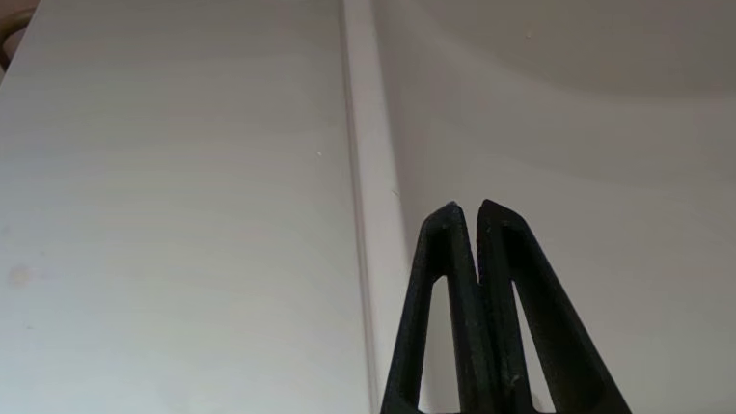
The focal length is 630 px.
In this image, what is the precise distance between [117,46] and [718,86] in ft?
1.423

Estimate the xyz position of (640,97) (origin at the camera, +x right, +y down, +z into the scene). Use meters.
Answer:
(0.202, -0.080, 0.454)

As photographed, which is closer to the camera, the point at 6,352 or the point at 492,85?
the point at 6,352

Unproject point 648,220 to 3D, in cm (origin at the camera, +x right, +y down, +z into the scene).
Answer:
(18.0, 0.9, 38.8)

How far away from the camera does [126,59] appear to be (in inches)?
17.59

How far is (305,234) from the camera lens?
33.6cm

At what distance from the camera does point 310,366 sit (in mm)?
286

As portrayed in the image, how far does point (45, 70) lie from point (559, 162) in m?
0.352

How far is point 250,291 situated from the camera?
316 mm

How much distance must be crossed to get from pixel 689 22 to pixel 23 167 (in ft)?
1.449

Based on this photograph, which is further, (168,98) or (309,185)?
(168,98)

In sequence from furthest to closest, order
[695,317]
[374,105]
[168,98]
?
1. [168,98]
2. [695,317]
3. [374,105]

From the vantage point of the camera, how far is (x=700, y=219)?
38.8 cm

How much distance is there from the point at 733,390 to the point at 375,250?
0.716 ft

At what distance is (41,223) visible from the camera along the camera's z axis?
0.358 meters

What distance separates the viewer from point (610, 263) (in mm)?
365

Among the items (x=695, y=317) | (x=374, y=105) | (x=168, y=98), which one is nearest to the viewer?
(x=374, y=105)

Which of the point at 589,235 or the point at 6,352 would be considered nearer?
the point at 6,352

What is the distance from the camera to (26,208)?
1.202 ft

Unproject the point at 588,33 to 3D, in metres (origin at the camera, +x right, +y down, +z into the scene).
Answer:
(0.153, -0.119, 0.430)

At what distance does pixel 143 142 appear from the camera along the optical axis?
15.48 inches

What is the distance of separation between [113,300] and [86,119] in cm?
14.4

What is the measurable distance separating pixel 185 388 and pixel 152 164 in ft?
0.489
